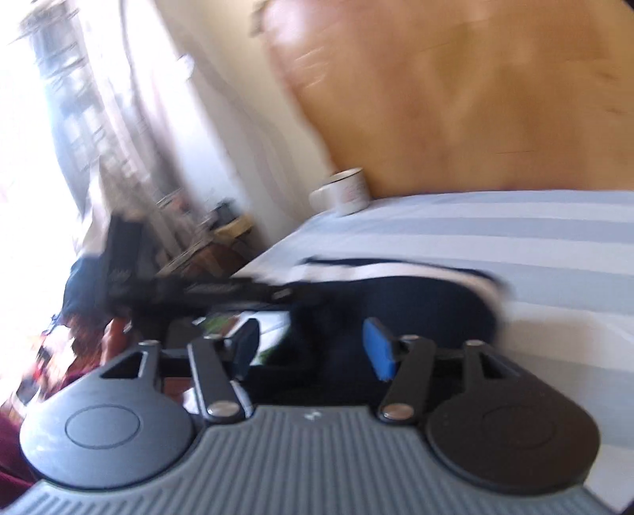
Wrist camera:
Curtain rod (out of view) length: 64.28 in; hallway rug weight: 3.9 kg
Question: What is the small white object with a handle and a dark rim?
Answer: A mug

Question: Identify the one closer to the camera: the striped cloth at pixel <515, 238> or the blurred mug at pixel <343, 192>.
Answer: The striped cloth

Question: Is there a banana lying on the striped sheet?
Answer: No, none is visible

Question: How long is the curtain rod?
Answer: 64.28 in

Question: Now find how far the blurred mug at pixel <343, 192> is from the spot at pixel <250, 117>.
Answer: 37.8 cm

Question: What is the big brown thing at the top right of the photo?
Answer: A wooden headboard or panel

